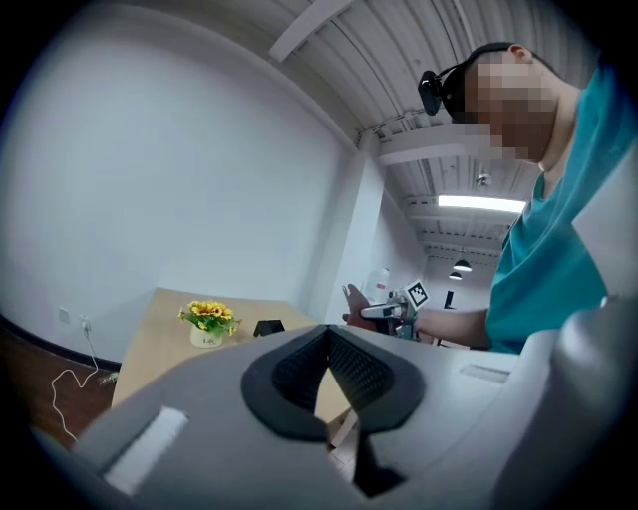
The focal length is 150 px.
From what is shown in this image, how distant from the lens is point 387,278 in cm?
186.4

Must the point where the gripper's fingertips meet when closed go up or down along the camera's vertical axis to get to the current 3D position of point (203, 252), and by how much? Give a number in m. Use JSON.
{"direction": "up", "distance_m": 0.064}

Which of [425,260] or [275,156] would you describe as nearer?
[275,156]

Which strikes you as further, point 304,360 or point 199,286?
point 199,286

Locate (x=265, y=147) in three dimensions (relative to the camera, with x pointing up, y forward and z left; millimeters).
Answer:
(799, 956, 413)

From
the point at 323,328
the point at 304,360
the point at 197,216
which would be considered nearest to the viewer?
the point at 304,360

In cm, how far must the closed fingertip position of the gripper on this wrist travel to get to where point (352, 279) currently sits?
149.9

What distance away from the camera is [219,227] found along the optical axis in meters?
0.867

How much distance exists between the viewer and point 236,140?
31.94 inches

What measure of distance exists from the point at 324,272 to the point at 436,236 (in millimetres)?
4112

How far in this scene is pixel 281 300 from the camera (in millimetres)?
1276

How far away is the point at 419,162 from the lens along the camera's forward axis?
67.93 inches

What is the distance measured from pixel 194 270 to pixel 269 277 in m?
0.547

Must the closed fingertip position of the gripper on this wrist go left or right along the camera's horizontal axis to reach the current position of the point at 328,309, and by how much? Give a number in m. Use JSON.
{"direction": "right", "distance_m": 0.064}

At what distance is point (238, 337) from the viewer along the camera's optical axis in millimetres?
566

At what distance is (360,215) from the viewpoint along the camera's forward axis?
1.501 m

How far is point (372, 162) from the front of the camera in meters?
1.531

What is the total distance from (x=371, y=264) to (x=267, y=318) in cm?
191.5

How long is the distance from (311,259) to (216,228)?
0.867 meters

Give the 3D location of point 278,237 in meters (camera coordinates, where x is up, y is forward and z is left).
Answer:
(0.133, 1.177, 0.338)

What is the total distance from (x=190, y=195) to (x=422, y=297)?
120.5 cm

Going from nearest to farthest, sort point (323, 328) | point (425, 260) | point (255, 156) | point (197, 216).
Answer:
point (323, 328) < point (197, 216) < point (255, 156) < point (425, 260)

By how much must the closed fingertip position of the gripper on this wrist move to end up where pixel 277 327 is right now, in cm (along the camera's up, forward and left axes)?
(-27.9, 52.2, 20.4)

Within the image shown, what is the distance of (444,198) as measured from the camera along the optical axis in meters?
1.515

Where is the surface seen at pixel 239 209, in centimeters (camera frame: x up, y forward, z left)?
(30.5, 93.6, 55.3)

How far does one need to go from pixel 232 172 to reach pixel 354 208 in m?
1.081

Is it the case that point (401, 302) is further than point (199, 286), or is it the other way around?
point (199, 286)
